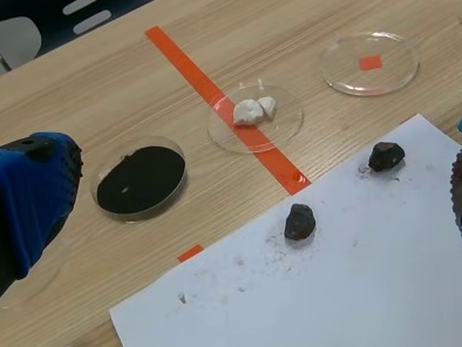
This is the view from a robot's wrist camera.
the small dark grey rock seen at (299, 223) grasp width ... 22 millimetres
